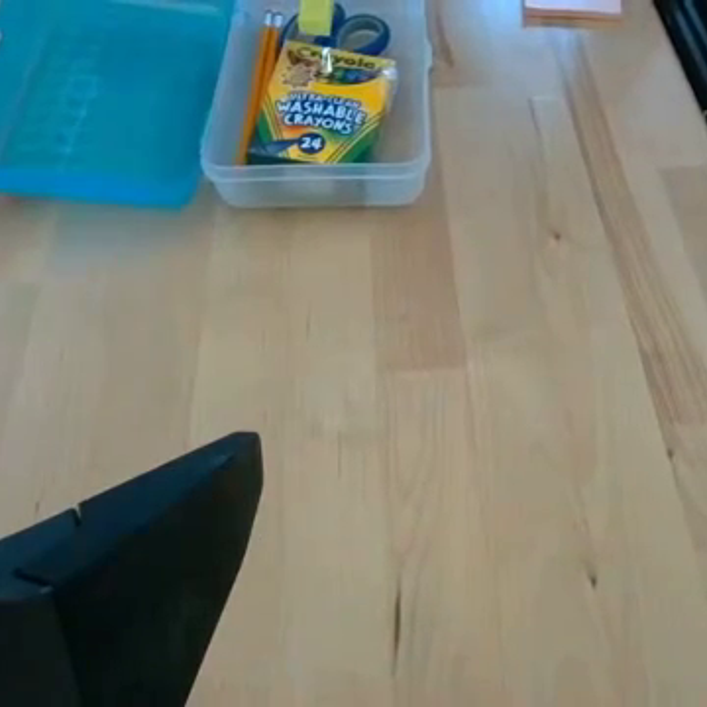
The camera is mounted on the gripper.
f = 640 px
- claw alignment to the yellow-green crayon box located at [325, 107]: 79 mm left; 68 mm up
- the yellow-green crayon box depth along approach from fingertips: 312 mm
